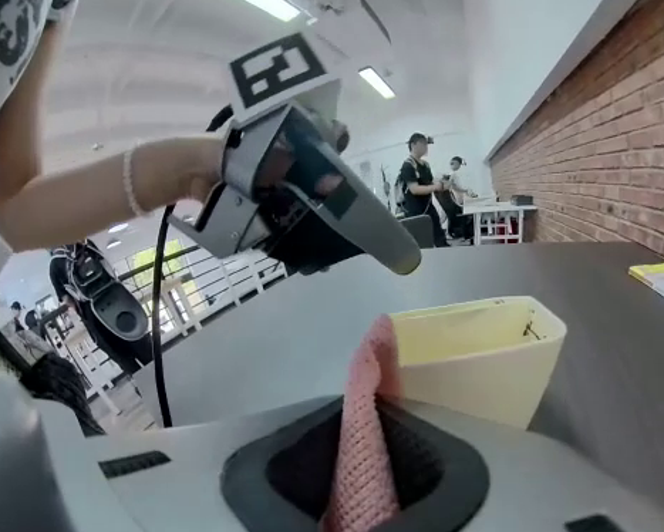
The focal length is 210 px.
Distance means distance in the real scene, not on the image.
Tell me how far it is between point (350,265) and point (364,327). No need to be exact. Spell it out.

Forty-three centimetres.

Work out how far point (364,327) is from the camera's viewpoint. No need to be exact. Spell it out.

Thirty-four centimetres.

Distance of point (400,141) relative to point (461,236)? No need to be exact. Spell it out.

Two hundred ninety-eight centimetres.

